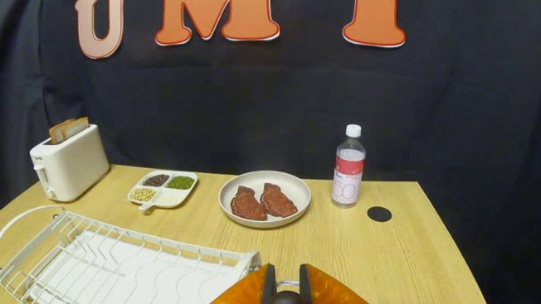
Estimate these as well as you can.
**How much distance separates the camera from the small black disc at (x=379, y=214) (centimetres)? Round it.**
About 51 cm

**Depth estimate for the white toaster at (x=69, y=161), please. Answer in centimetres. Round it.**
About 52 cm

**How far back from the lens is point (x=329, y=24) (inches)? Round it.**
About 22 in

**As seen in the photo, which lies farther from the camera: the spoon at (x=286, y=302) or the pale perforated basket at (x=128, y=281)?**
The pale perforated basket

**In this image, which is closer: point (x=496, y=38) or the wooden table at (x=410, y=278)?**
The wooden table at (x=410, y=278)

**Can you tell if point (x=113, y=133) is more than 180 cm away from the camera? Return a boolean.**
False

